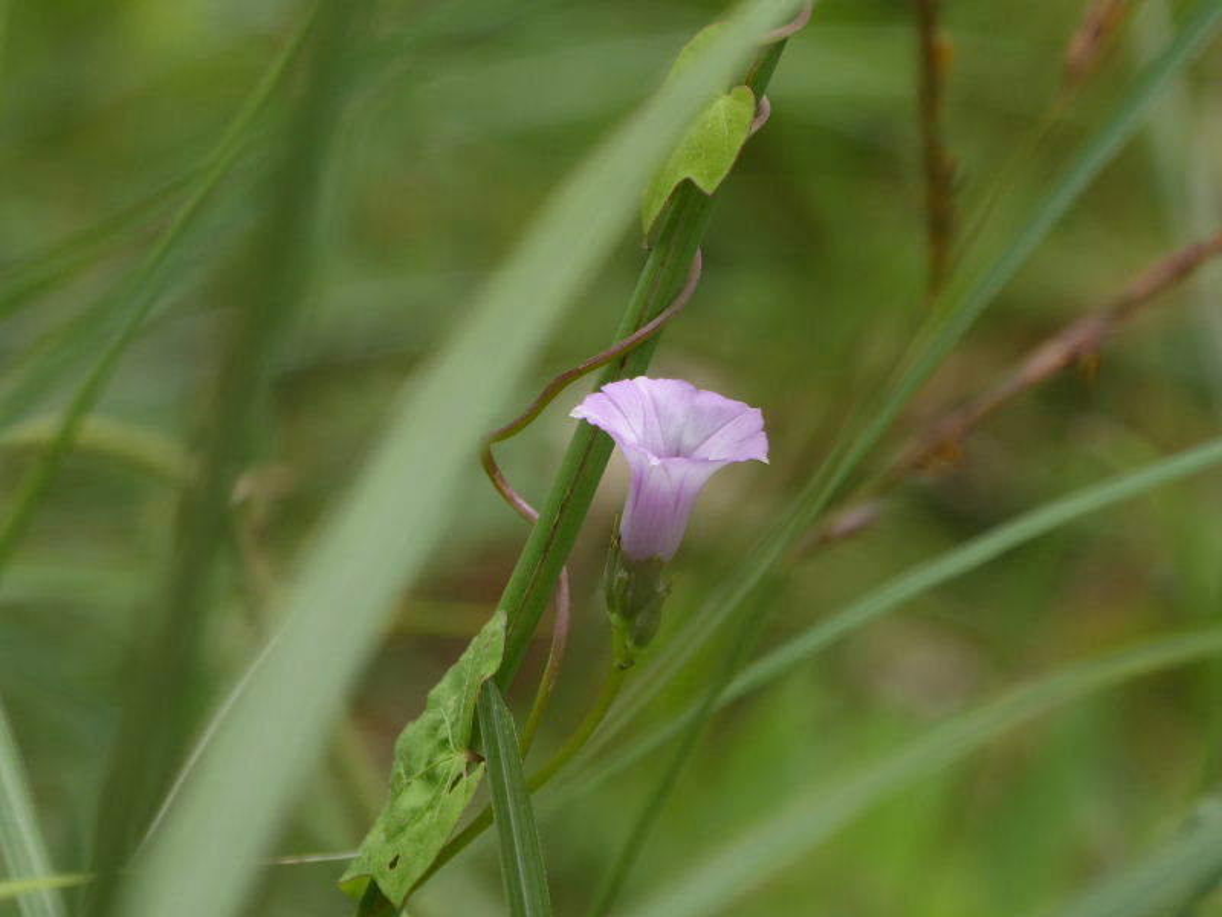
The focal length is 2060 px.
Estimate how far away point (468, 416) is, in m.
0.147
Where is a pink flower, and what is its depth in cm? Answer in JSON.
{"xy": [669, 453], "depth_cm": 19.8}
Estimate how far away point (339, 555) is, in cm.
14.2
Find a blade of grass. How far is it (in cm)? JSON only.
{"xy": [593, 439], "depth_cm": 18.6}
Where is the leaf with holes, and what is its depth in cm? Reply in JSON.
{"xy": [428, 777], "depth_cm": 18.5}
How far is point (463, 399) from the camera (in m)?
0.148
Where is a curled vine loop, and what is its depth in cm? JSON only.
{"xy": [530, 512], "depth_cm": 20.1}
